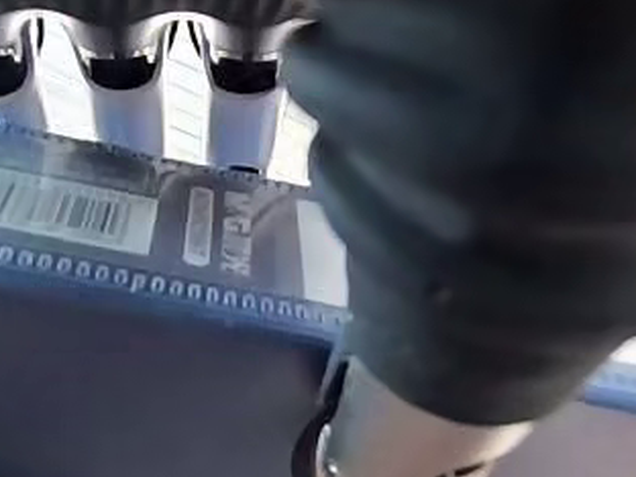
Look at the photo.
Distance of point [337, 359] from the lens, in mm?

Point [337, 359] lies at roughly 93 mm from the camera.

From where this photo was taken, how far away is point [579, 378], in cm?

Looking through the camera, point [579, 378] is about 7.0 cm away.

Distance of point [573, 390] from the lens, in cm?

The range from the camera to point [573, 390] is 7.2 cm.

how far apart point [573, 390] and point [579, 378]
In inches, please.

As the crow flies, point [573, 390] to point [579, 378] is 0.1 in.

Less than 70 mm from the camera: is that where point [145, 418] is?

no

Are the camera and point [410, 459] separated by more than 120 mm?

no

